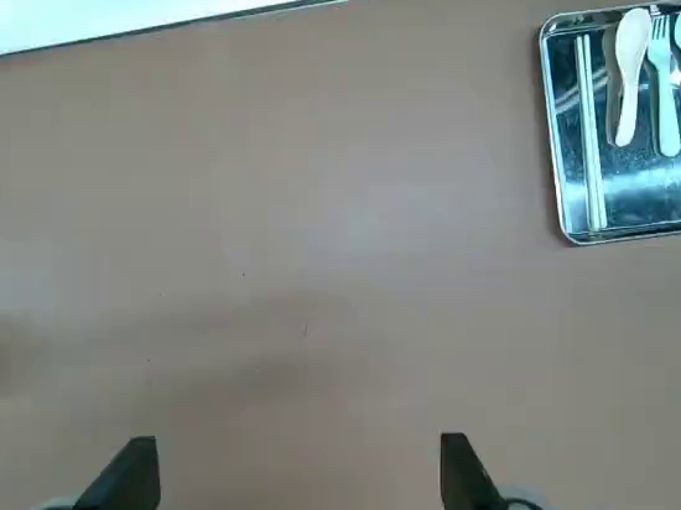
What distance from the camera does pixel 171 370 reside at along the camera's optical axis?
1.839 feet

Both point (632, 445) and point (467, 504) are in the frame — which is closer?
point (467, 504)

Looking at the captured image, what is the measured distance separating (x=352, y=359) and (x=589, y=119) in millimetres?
392

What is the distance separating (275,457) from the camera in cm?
56.0

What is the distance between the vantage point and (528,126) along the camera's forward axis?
0.563m

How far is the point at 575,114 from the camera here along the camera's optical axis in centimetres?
56.2

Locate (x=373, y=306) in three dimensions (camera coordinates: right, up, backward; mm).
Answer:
(38, -60, -561)

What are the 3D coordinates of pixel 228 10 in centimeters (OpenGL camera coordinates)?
(-13.0, 28.4, -56.0)

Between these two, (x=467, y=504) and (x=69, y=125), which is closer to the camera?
(x=467, y=504)

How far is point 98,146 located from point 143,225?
108 mm

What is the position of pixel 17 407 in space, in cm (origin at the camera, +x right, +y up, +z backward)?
(-38.9, -18.5, -56.0)

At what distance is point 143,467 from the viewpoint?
12.5cm

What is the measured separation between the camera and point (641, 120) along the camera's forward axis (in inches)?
22.14

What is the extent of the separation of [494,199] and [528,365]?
19.8cm

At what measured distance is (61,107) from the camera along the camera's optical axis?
1.841 ft

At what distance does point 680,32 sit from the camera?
0.562 m

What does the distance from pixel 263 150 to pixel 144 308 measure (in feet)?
0.768

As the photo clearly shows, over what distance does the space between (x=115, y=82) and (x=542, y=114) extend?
50.0cm

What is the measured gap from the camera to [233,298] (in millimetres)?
561

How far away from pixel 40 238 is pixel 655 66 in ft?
2.451
